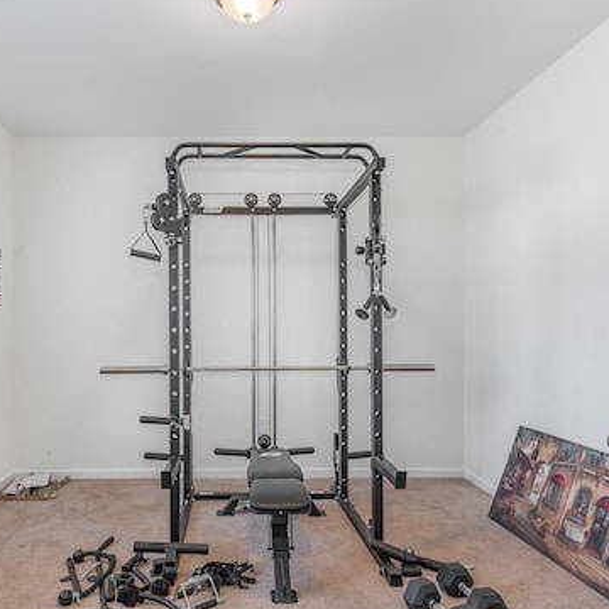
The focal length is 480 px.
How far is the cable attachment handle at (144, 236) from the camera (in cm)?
266.2
